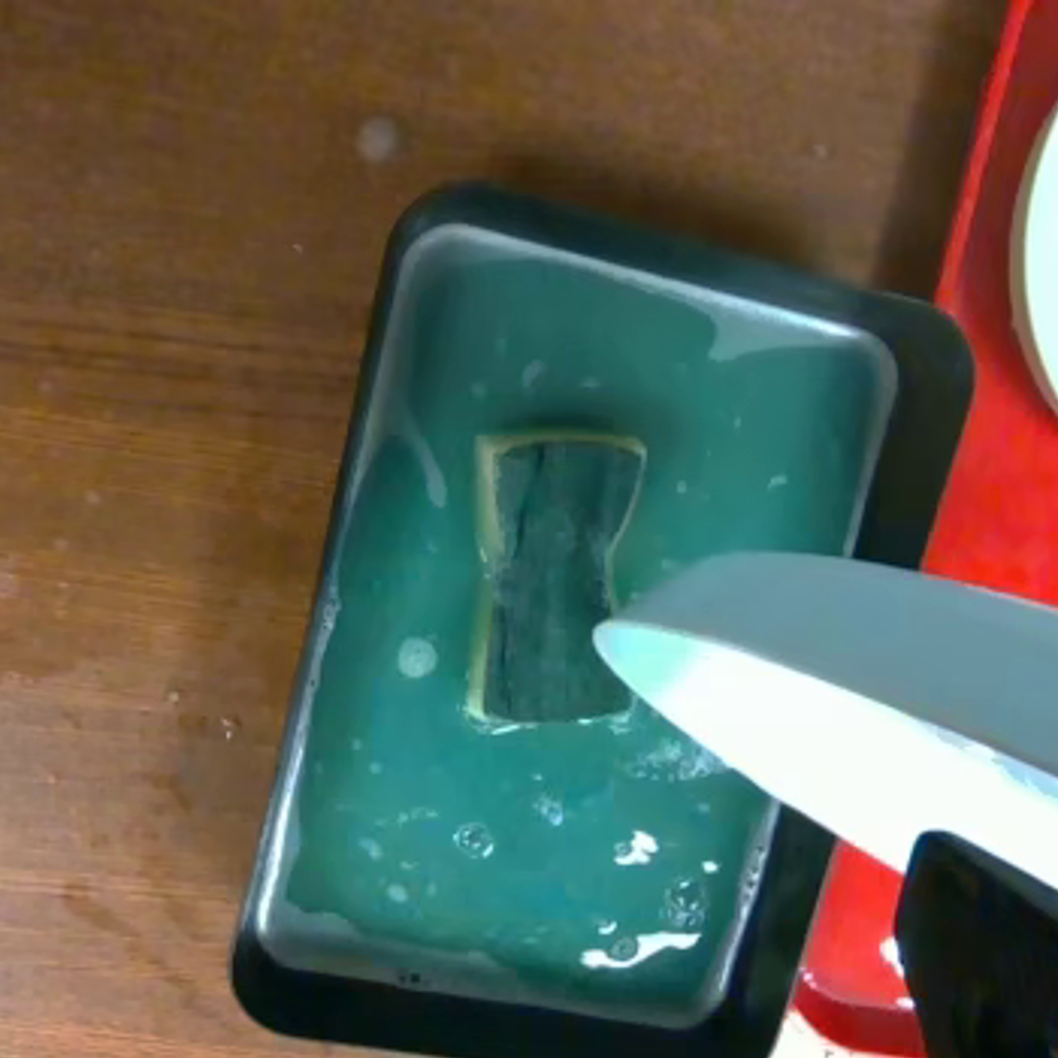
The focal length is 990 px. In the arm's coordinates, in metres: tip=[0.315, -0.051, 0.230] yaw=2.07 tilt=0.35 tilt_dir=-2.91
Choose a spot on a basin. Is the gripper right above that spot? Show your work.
Basin: at (358, 545)
Spot straight below the gripper: (354, 562)
Error right in the picture: about 0.001 m
Error up in the picture: about 0.005 m
Picture right, in the arm's axes = (cos(yaw), sin(yaw)) = (cos(2.07), sin(2.07)) = (-0.479, 0.878)
Picture up, in the arm's axes = (-sin(yaw), cos(yaw)) = (-0.878, -0.479)
Move = error right * picture right + error up * picture up = 0.001 * (-0.479, 0.878) + 0.005 * (-0.878, -0.479) = (-0.005, -0.002) m
Goal = tip + move = (0.315, -0.051) + (-0.005, -0.002) = (0.310, -0.053) m
Length of the move = sqrt((-0.005)^2 + (-0.002)^2) = 0.005 m
Lined up (within 0.02 m)? 0.005 < 0.02, so yes
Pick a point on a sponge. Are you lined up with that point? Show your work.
Sponge: at (557, 575)
Spot straight below the gripper: (354, 562)
Error right in the picture: about 0.065 m
Error up in the picture: about -0.002 m
Picture right, in the arm's axes = (cos(yaw), sin(yaw)) = (cos(2.07), sin(2.07)) = (-0.479, 0.878)
Picture up, in the arm's axes = (-sin(yaw), cos(yaw)) = (-0.878, -0.479)
Move = error right * picture right + error up * picture up = 0.065 * (-0.479, 0.878) + (-0.002) * (-0.878, -0.479) = (-0.029, 0.058) m
Goal = tip + move = (0.315, -0.051) + (-0.029, 0.058) = (0.286, 0.007) m
Length of the move = sqrt((-0.029)^2 + 0.058^2) = 0.065 m
Lined up (within 0.02 m)? 0.065 >= 0.02, so no
